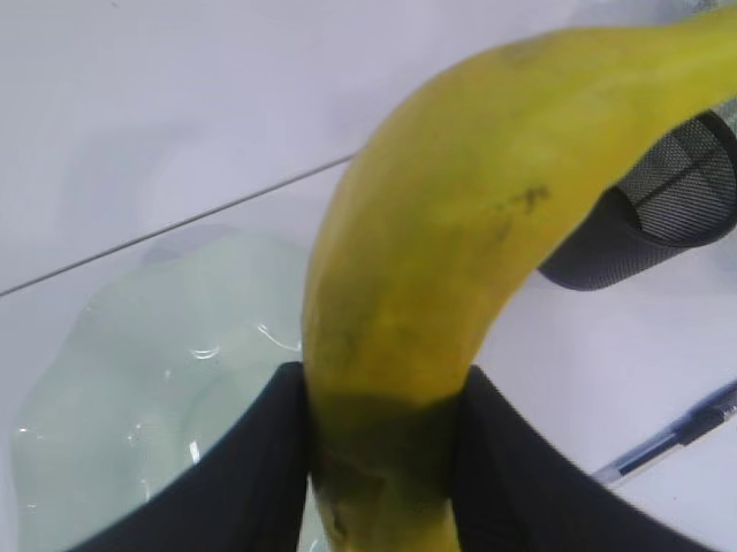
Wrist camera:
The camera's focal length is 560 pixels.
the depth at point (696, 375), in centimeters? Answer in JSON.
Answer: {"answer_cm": 35.3}
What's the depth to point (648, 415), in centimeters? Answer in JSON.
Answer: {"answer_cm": 34.4}
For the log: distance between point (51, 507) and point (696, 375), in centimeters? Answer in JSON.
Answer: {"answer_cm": 36.4}
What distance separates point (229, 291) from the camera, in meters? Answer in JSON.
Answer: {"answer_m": 0.304}
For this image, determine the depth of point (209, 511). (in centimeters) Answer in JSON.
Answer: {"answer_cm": 7.0}
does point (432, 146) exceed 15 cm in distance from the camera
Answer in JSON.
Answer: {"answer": false}
